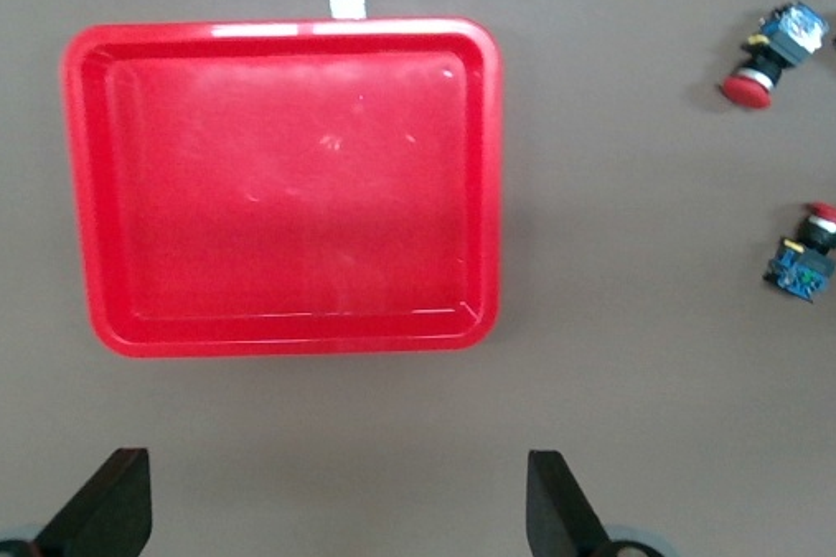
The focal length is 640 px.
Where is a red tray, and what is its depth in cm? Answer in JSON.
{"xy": [284, 185], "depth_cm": 52.4}
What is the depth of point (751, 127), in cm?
52.4
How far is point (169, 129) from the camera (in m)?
0.513
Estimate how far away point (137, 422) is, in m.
0.564
